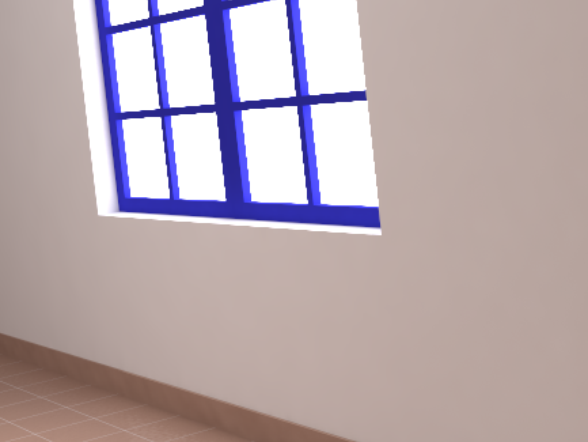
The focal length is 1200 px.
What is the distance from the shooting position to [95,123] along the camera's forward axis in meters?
4.69

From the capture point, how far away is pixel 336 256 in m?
3.50

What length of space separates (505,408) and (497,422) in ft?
0.17

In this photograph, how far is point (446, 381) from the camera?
321cm

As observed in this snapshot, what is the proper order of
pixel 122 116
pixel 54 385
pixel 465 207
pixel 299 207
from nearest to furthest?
pixel 465 207 < pixel 299 207 < pixel 122 116 < pixel 54 385

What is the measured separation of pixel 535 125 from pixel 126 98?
2.32 meters

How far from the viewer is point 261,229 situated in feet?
12.5

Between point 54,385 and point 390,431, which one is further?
point 54,385

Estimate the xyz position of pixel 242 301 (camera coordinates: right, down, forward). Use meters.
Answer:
(-0.17, 0.26, 3.95)

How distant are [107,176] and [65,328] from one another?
0.79 meters

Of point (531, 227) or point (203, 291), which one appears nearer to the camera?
point (531, 227)

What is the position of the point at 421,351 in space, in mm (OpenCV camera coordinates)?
(334, 342, 3270)

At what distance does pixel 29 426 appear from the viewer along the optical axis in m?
4.43

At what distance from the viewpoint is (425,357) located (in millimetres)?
3262

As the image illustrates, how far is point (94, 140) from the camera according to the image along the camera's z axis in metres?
4.69

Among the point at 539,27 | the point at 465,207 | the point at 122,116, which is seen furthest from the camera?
the point at 122,116

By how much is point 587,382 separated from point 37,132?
2942 mm

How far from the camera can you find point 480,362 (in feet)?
10.2

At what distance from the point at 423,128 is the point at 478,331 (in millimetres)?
525

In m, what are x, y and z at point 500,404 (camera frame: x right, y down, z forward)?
(0.50, 0.45, 3.06)

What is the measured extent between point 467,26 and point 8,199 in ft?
10.1

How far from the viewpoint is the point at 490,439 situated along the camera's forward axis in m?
3.11

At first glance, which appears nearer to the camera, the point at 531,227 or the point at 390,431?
the point at 531,227
